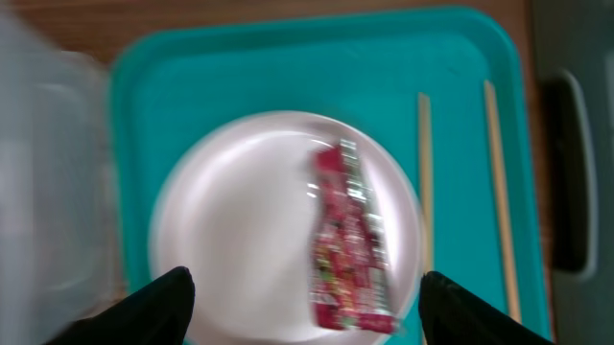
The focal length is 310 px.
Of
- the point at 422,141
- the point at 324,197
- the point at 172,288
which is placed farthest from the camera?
the point at 422,141

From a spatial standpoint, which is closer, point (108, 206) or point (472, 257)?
point (108, 206)

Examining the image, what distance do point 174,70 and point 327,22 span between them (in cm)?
12.2

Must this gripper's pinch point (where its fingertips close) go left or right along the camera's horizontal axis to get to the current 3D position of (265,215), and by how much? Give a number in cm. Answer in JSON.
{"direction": "left", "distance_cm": 3.2}

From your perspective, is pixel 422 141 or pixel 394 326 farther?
pixel 422 141

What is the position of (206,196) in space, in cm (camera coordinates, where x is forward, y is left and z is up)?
(22.9, 7.4, -1.7)

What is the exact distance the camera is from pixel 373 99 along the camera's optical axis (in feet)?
0.817

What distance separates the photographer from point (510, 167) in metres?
0.250

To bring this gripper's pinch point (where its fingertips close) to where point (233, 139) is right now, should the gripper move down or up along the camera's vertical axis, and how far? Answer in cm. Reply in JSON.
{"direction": "up", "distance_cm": 5.8}

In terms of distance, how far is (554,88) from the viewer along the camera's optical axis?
0.245 metres

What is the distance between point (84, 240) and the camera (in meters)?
0.229

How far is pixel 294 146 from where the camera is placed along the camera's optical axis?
0.234 m

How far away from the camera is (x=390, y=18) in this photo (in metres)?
0.237

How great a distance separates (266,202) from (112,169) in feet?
0.380

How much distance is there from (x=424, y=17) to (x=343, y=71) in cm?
7.4

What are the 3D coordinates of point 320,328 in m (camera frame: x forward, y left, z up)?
(0.239, -0.010, -0.119)

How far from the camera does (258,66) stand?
0.243 metres

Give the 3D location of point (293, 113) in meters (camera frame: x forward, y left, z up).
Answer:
(0.221, 0.011, 0.042)

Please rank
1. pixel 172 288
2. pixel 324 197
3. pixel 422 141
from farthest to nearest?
1. pixel 422 141
2. pixel 324 197
3. pixel 172 288

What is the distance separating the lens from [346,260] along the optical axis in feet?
0.735

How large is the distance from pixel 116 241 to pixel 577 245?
350mm

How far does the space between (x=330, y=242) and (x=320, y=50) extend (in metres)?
0.149

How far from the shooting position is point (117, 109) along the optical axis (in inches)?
8.95

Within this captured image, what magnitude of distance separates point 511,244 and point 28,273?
373 mm

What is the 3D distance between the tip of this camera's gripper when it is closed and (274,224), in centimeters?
14.6

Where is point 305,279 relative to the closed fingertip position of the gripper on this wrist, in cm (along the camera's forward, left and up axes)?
(14.5, 0.1, -4.8)

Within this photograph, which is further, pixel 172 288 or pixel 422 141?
pixel 422 141
